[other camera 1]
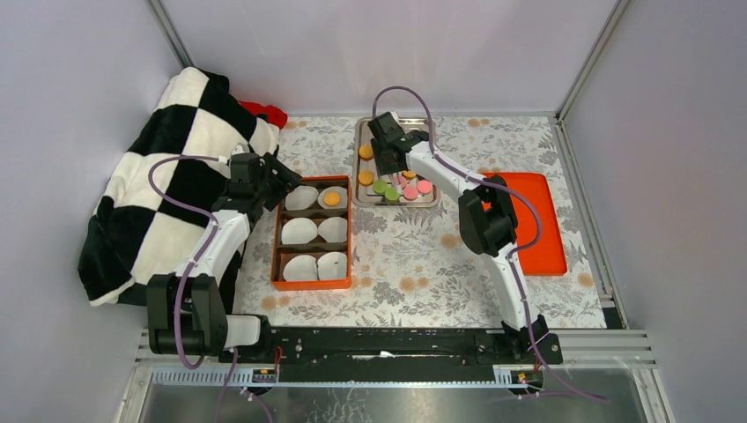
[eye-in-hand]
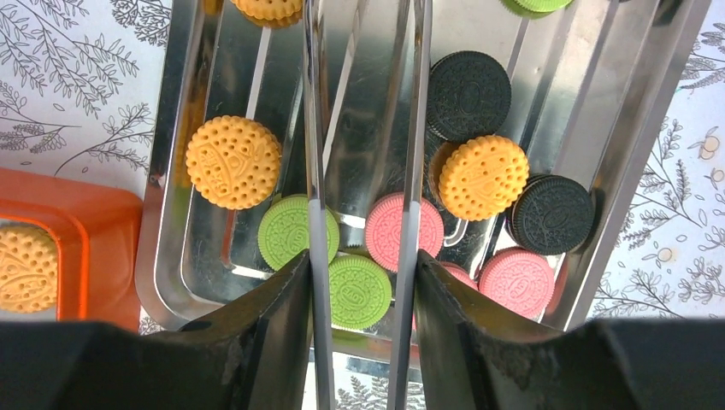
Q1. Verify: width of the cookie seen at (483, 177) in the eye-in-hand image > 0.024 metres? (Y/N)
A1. Y

